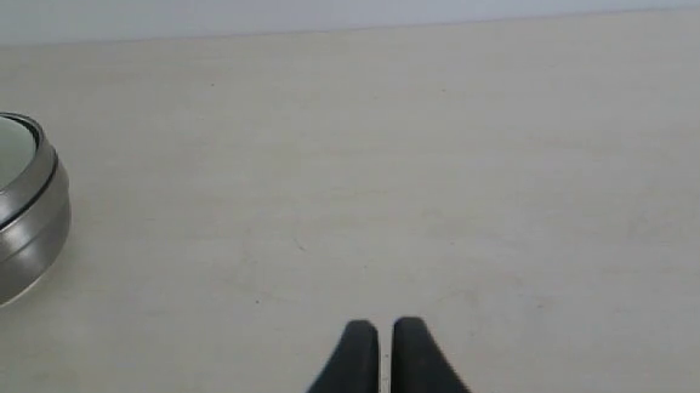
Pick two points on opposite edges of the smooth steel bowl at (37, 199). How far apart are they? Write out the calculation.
Real span: about 10.1 cm
Opposite edges: (35, 121), (35, 282)
Span in the image = 282 - 121 = 161 px
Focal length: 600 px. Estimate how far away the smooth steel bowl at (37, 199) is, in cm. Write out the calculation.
Distance = focal length * real span / span in the image = 600 * 10.1 / 161 = 37.6 cm
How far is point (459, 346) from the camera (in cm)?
31.5
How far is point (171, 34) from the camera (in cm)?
68.7
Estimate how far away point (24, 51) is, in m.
0.70
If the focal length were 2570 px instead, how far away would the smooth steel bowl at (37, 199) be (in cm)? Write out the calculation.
Distance = focal length * real span / span in the image = 2570 * 10.1 / 161 = 161.2 cm
